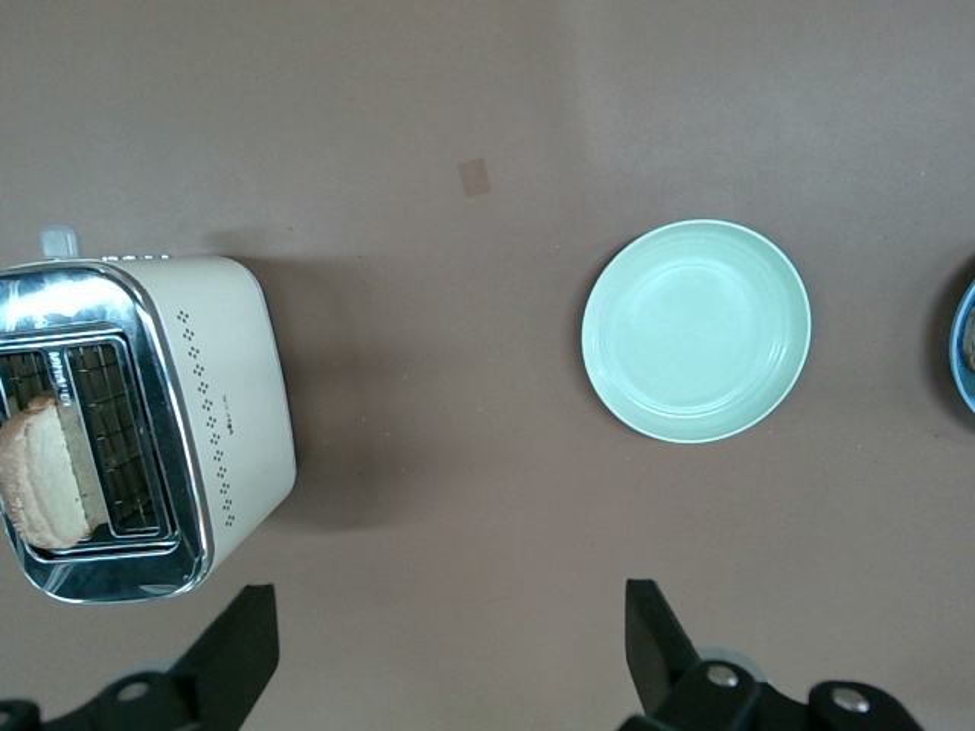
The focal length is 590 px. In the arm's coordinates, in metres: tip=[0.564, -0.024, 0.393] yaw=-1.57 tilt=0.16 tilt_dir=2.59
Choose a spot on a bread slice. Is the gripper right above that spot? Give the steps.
Bread slice: at (52, 495)
Spot straight below the gripper: (516, 344)
Offset right in the picture ≈ -0.300 m
Offset up in the picture ≈ -0.064 m
Picture right, in the arm's axes = (cos(yaw), sin(yaw)) = (cos(-1.57), sin(-1.57)) = (0.001, -1.000)
Picture up, in the arm's axes = (-sin(yaw), cos(yaw)) = (1.000, 0.001)
Move = offset right * picture right + offset up * picture up = -0.300 * (0.001, -1.000) + (-0.064) * (1.000, 0.001) = (-0.064, 0.300) m
Target = tip + move = (0.564, -0.024) + (-0.064, 0.300) = (0.500, 0.276) m
Distance to move = sqrt((-0.064)^2 + 0.300^2) = 0.307 m
Lined up (within 0.02 m)? 0.307 >= 0.02, so no
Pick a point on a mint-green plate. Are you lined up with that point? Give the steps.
Mint-green plate: at (695, 320)
Spot straight below the gripper: (516, 344)
Offset right in the picture ≈ 0.162 m
Offset up in the picture ≈ 0.022 m
Picture right, in the arm's axes = (cos(yaw), sin(yaw)) = (cos(-1.57), sin(-1.57)) = (0.001, -1.000)
Picture up, in the arm's axes = (-sin(yaw), cos(yaw)) = (1.000, 0.001)
Move = offset right * picture right + offset up * picture up = 0.162 * (0.001, -1.000) + 0.022 * (1.000, 0.001) = (0.022, -0.162) m
Target = tip + move = (0.564, -0.024) + (0.022, -0.162) = (0.586, -0.186) m
Distance to move = sqrt(0.022^2 + (-0.162)^2) = 0.163 m
Lined up (within 0.02 m)? 0.163 >= 0.02, so no
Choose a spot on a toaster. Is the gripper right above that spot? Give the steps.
Toaster: at (157, 343)
Spot straight below the gripper: (516, 344)
Offset right in the picture ≈ -0.230 m
Offset up in the picture ≈ 0.033 m
Picture right, in the arm's axes = (cos(yaw), sin(yaw)) = (cos(-1.57), sin(-1.57)) = (0.001, -1.000)
Picture up, in the arm's axes = (-sin(yaw), cos(yaw)) = (1.000, 0.001)
Move = offset right * picture right + offset up * picture up = -0.230 * (0.001, -1.000) + 0.033 * (1.000, 0.001) = (0.033, 0.230) m
Target = tip + move = (0.564, -0.024) + (0.033, 0.230) = (0.597, 0.206) m
Distance to move = sqrt(0.033^2 + 0.230^2) = 0.232 m
Lined up (within 0.02 m)? 0.232 >= 0.02, so no
